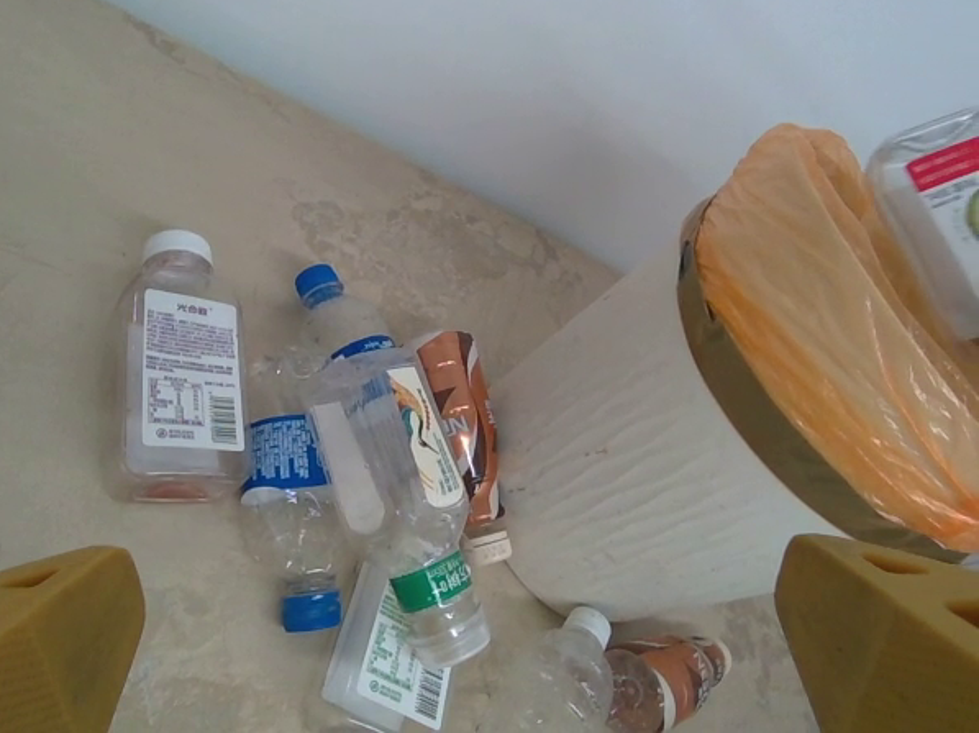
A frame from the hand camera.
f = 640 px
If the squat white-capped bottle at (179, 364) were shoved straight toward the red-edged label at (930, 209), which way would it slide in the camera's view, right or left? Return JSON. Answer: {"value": "right"}
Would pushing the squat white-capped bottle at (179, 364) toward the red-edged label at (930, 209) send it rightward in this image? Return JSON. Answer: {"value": "yes"}
